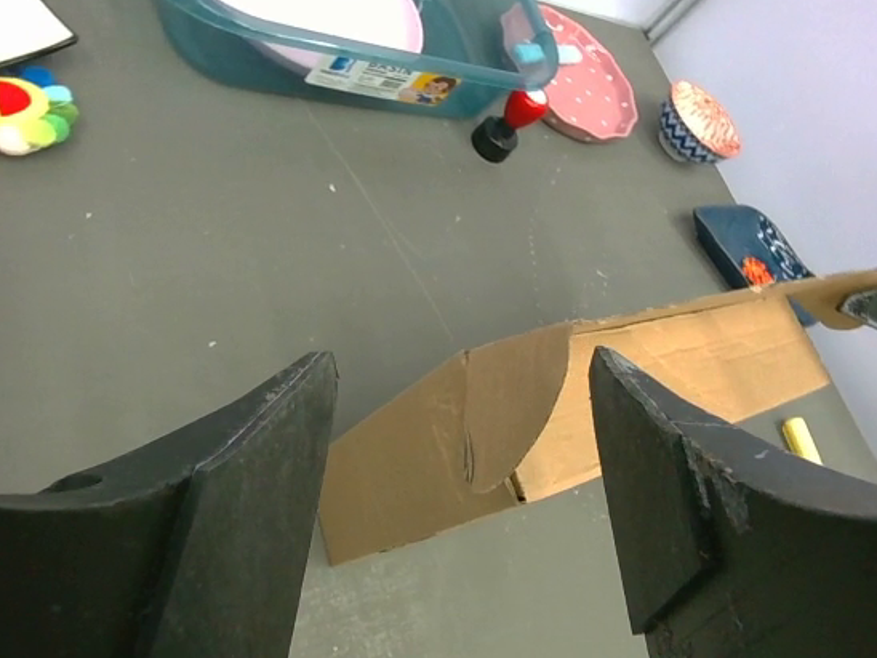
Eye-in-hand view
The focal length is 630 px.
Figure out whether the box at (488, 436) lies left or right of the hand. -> It's right for the box at (488, 436).
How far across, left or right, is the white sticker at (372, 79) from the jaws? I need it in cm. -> It comes to 7.0 centimeters left.
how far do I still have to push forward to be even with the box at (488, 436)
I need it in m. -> It's 0.021 meters.
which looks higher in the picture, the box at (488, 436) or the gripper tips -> In the picture, the gripper tips appear higher than the box at (488, 436).
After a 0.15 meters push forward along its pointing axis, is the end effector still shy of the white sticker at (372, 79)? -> Yes
